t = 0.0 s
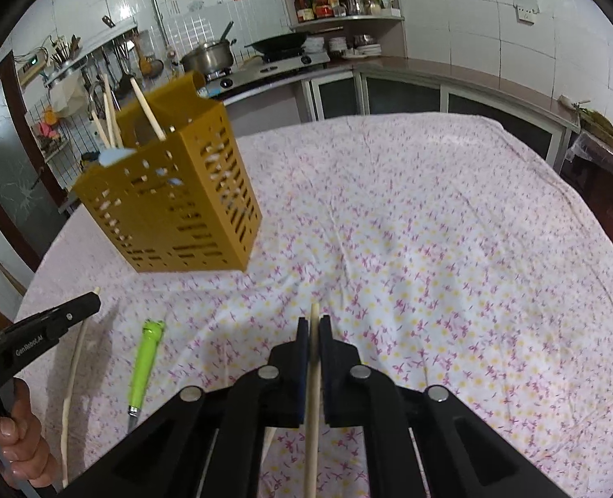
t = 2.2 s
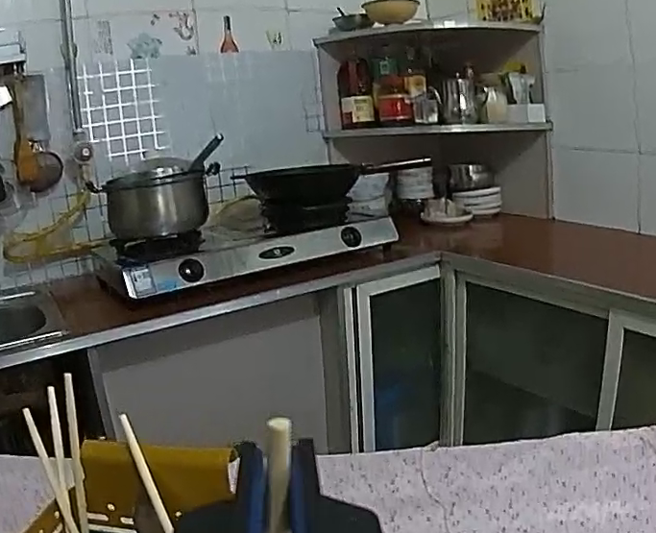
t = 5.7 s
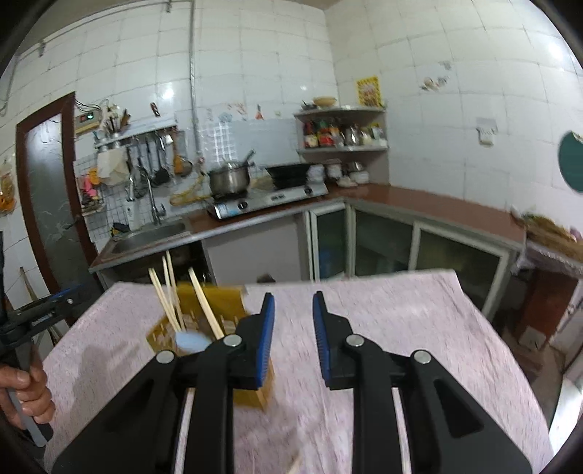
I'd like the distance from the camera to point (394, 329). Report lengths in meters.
0.382 m
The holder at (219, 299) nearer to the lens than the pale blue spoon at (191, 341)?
No
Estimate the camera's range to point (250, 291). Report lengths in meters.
0.552 m
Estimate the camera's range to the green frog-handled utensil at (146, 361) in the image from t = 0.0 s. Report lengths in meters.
0.161 m
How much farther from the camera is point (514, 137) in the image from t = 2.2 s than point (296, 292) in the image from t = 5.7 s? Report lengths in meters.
1.393 m
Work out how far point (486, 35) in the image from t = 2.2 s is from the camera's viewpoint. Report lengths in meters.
1.790 m
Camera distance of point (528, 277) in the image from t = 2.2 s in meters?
1.301 m
